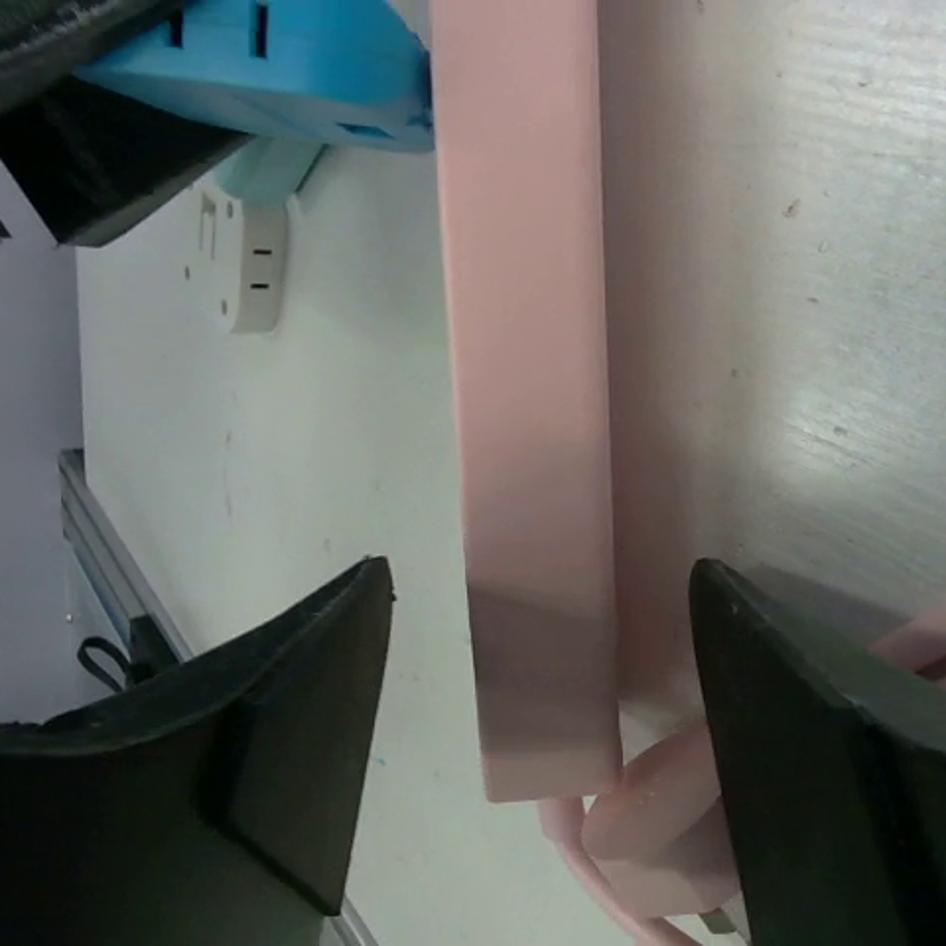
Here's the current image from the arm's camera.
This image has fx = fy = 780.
Which way the pink strip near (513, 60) moves to reach the white plug, left or right in the image: left.
toward the pink strip, the camera-relative depth direction for the white plug: closer
